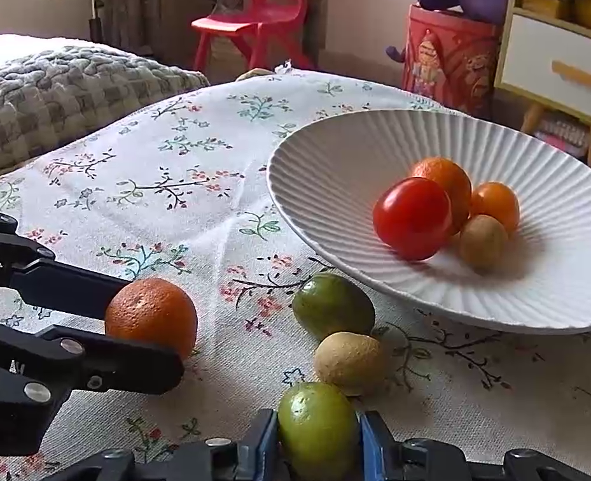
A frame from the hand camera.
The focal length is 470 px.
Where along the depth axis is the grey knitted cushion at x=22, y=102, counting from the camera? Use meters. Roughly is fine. 0.36 m
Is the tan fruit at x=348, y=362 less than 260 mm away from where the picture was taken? yep
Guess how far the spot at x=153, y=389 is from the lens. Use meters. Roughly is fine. 0.15 m
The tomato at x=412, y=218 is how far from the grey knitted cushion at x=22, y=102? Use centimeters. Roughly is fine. 35 cm
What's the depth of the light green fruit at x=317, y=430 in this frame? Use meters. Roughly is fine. 0.12 m
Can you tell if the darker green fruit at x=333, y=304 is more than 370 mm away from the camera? nope
